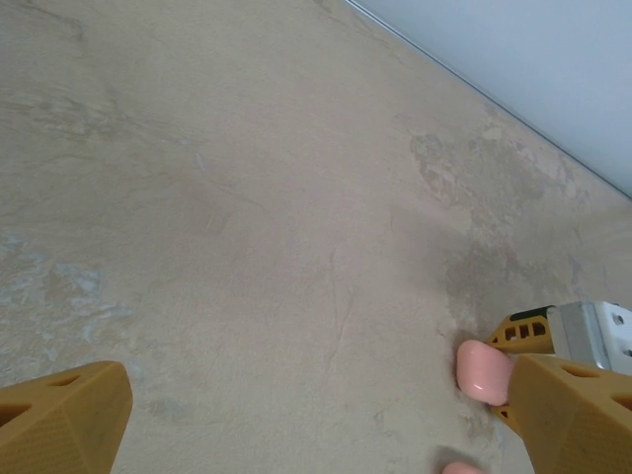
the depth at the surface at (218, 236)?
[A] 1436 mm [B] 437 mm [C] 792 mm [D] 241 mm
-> D
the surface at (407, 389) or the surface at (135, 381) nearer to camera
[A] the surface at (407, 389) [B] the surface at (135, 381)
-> B
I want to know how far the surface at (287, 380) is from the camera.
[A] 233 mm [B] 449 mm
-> A
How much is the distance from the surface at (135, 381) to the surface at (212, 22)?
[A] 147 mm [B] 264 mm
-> B
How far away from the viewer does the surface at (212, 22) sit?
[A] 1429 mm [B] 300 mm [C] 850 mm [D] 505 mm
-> B
